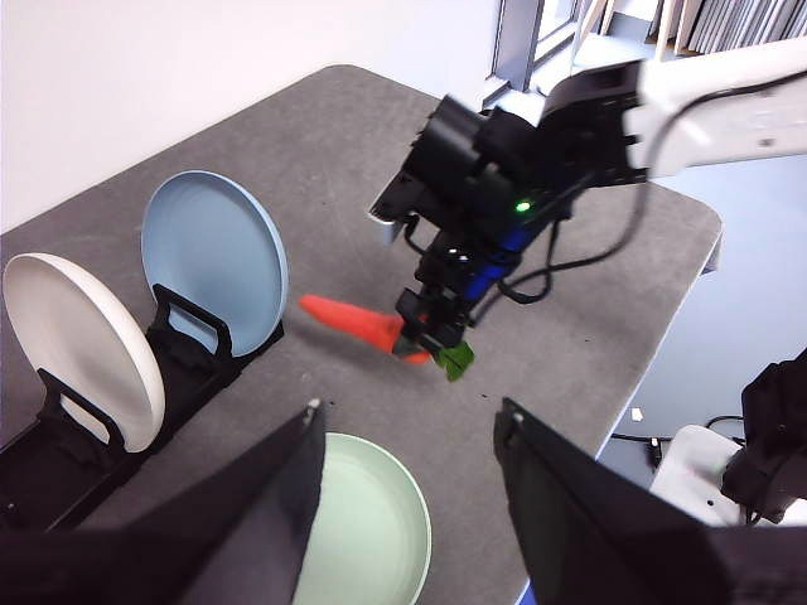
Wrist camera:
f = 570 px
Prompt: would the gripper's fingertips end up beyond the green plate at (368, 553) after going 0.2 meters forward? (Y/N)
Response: N

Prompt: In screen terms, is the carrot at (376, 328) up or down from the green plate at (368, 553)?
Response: up

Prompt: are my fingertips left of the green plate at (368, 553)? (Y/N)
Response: N

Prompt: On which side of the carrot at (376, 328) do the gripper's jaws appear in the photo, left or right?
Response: right

